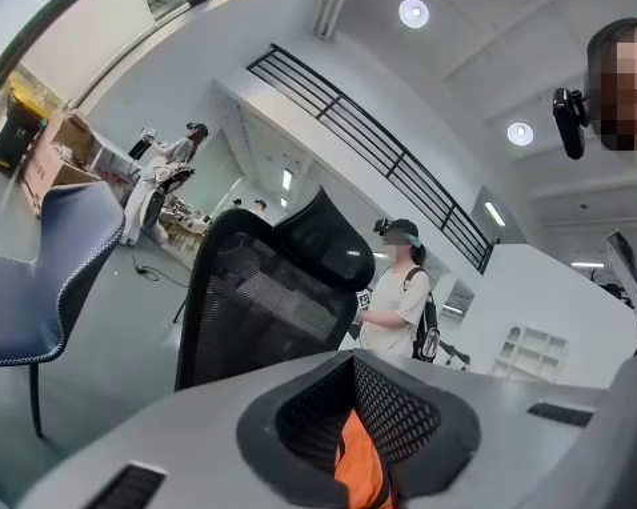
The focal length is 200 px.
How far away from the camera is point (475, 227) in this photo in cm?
355.8

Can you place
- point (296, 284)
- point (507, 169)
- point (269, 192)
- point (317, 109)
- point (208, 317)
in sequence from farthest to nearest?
point (269, 192), point (507, 169), point (317, 109), point (296, 284), point (208, 317)

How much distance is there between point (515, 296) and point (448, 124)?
12.477ft

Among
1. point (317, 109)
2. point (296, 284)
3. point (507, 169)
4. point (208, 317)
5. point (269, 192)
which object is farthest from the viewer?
point (269, 192)

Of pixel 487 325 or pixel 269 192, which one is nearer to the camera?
pixel 487 325

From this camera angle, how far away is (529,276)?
8.297ft

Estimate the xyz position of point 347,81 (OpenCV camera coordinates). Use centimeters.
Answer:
(39.9, -311.7, 290.6)

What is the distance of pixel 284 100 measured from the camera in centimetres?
258.0

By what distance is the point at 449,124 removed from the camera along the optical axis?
3.23 m

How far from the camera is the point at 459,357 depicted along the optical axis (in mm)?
2626

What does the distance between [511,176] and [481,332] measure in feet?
13.82

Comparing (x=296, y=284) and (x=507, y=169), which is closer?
(x=296, y=284)

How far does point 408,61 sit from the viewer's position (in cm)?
292.0

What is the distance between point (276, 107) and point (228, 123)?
1.65m

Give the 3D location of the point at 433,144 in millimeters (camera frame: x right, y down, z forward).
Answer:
(2276, -2255, 3313)

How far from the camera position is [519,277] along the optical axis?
272.1 cm

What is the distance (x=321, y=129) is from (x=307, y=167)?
3.670 ft

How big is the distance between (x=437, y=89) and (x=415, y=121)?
1177 millimetres

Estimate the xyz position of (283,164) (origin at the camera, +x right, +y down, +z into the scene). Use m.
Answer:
(-0.850, -2.039, 4.394)

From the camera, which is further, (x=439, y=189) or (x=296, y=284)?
(x=439, y=189)

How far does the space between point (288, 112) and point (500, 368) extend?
17.016 feet

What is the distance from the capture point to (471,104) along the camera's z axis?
312.7 centimetres

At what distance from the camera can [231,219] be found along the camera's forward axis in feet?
1.11
